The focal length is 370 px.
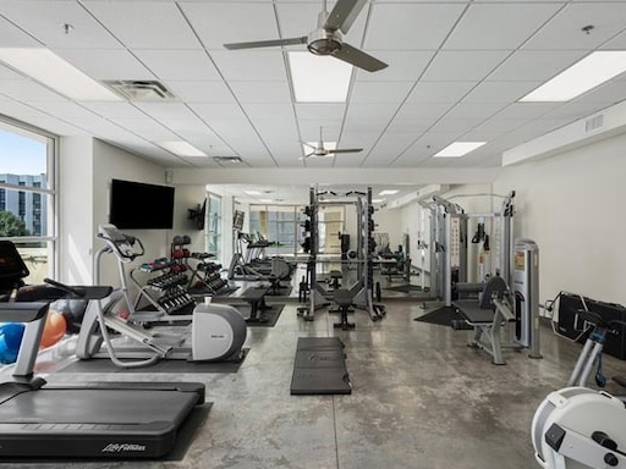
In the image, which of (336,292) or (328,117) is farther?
(336,292)

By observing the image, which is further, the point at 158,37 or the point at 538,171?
the point at 538,171

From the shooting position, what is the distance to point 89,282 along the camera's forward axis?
17.5 feet

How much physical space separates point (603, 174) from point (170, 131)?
5.67m

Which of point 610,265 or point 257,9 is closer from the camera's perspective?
point 257,9

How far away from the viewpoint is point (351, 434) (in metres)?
2.66

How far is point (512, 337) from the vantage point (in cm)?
492

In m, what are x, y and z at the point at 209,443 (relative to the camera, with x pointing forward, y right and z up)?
(2.56, -0.73, -1.48)

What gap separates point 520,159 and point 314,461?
17.9 feet

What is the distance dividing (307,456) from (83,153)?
5.09m

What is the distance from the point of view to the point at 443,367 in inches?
156

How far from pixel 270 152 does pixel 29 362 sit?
432 centimetres

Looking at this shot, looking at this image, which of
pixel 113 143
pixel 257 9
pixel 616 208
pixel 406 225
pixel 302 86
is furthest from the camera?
pixel 406 225

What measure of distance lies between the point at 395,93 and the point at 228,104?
1759 millimetres

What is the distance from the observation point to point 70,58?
2.94m

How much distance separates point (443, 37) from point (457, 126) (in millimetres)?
2335

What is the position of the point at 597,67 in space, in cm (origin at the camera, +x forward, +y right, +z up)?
(311, 244, 143)

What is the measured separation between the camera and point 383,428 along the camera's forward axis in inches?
108

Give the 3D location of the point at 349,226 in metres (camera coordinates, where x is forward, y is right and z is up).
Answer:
(15.24, 1.52, 0.32)

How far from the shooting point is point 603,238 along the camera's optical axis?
4.57 metres

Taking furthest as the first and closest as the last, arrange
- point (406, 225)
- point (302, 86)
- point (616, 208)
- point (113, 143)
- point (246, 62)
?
point (406, 225)
point (113, 143)
point (616, 208)
point (302, 86)
point (246, 62)

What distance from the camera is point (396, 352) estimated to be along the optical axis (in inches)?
175

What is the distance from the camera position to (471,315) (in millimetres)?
4271
